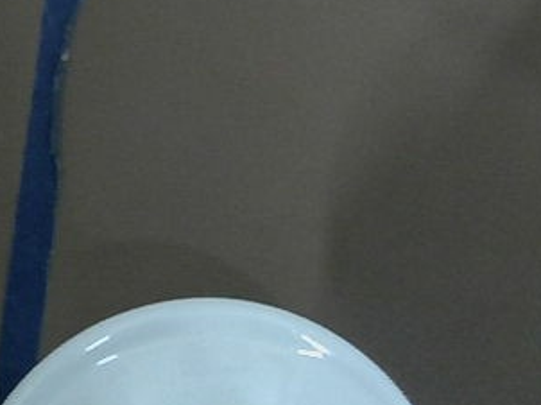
- Estimate the camera's range to the spot at pixel 208,99.
- 0.200 m
- depth of the spot at pixel 129,300
- 0.196 m
- Depth estimate for the spot at pixel 176,176, please.
- 0.199 m
- Quick one: the spot at pixel 352,137 nearer the lens than the spot at pixel 208,393? Write 1 for yes and 0 for no.
- 0
